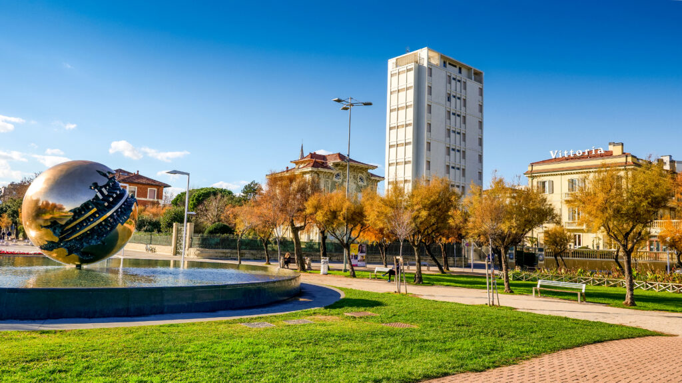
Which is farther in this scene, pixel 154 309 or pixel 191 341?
pixel 154 309

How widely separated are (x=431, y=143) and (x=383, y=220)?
45512 mm

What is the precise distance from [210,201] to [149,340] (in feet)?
199

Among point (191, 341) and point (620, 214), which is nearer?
point (191, 341)

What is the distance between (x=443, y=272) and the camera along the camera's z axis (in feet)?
118

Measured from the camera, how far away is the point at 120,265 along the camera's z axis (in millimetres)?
20797

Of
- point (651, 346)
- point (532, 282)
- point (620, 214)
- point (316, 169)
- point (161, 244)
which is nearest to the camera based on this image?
point (651, 346)

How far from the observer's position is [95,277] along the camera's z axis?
45.3ft

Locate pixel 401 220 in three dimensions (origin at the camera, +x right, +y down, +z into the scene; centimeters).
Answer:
(303, 146, 2309)

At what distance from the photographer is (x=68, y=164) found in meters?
14.4

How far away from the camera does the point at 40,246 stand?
1398cm

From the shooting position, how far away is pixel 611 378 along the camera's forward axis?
7.32m

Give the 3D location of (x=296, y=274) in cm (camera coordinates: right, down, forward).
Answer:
(-160, 301, 1680)

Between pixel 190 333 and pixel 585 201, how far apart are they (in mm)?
16264

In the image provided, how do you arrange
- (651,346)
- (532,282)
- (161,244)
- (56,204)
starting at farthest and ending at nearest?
(161,244), (532,282), (56,204), (651,346)

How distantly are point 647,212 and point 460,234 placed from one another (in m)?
23.5

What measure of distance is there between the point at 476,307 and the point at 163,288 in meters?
9.62

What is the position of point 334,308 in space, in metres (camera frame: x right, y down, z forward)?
(-0.20, 3.36, 13.37)

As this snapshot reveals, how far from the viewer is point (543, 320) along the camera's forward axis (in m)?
12.8

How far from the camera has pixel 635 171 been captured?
18281 mm

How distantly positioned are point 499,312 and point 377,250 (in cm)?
4218

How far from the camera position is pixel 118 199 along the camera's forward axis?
14.6 meters

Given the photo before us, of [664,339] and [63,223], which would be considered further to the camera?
[63,223]
